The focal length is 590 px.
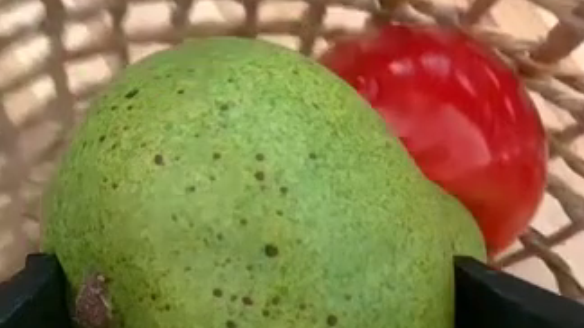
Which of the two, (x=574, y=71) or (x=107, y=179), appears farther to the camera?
(x=574, y=71)

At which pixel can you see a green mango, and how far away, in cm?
(249, 264), 8.5 cm

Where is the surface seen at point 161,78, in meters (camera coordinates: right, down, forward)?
(-0.022, -0.014, 0.097)

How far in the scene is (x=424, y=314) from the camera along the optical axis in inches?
3.74

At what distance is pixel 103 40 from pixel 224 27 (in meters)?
0.045

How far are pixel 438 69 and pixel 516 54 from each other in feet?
0.118

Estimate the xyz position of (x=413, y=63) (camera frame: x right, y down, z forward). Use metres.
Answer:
(0.032, -0.027, 0.167)

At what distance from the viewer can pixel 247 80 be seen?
0.096 meters

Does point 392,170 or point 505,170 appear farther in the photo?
point 505,170

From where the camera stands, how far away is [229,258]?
3.35 inches

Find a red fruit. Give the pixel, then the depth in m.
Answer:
[456, 119], 0.163 m

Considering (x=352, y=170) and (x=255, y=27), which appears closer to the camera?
(x=352, y=170)

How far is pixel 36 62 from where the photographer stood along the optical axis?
0.201 metres

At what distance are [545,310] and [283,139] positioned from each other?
0.143 ft

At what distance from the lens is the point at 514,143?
167 mm

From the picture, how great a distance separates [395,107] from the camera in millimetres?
164

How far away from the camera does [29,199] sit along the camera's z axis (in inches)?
9.67

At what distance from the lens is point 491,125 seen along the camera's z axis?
0.165m
